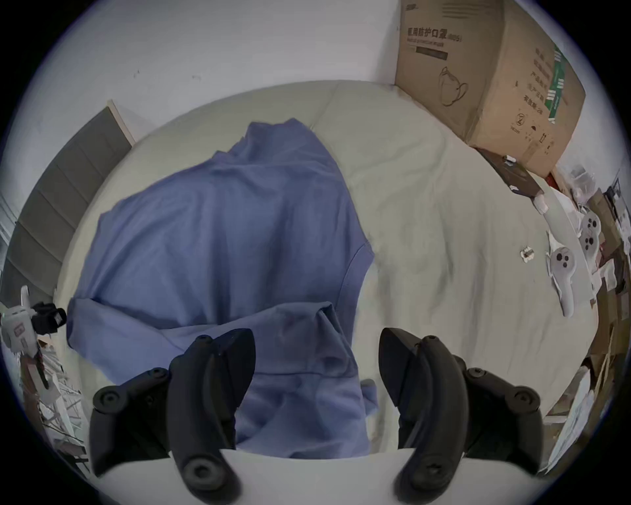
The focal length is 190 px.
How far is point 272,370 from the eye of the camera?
16.2 centimetres

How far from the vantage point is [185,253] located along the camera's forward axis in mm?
203

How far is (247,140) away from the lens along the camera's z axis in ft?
0.926

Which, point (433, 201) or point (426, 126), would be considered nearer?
point (433, 201)

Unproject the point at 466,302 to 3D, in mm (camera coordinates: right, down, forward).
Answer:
(161, 53, 151)

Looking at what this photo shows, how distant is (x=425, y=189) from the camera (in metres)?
0.226

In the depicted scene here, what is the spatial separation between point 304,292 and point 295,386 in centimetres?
9.8

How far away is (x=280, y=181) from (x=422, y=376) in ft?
0.796

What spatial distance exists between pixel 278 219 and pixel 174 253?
0.152 metres

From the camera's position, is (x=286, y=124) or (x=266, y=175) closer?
(x=266, y=175)

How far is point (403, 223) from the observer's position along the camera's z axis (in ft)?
0.657

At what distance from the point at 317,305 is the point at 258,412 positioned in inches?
4.97

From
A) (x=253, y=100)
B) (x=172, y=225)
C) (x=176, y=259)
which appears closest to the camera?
(x=176, y=259)

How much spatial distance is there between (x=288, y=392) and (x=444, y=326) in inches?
6.52

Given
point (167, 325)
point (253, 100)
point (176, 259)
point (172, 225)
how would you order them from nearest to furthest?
point (167, 325)
point (176, 259)
point (172, 225)
point (253, 100)

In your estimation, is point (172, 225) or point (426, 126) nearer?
point (172, 225)

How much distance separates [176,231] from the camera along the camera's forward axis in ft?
0.729

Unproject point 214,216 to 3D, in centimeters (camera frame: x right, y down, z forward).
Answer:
(-13.6, -4.9, 22.6)

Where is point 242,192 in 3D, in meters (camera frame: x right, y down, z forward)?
(-0.098, -0.081, 0.231)

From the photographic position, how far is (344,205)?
0.209m

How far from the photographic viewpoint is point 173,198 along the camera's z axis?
25.9 cm

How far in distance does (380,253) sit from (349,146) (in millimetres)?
205

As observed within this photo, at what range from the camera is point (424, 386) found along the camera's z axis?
60 millimetres
